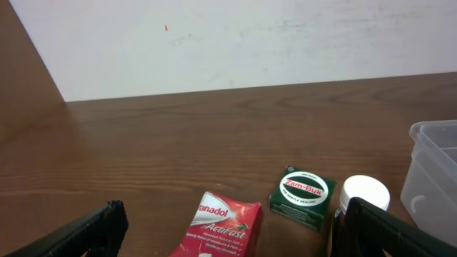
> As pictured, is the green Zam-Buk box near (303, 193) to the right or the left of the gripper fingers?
Right
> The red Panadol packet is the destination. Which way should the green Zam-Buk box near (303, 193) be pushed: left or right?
Left
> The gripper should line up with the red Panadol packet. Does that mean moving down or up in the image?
Down
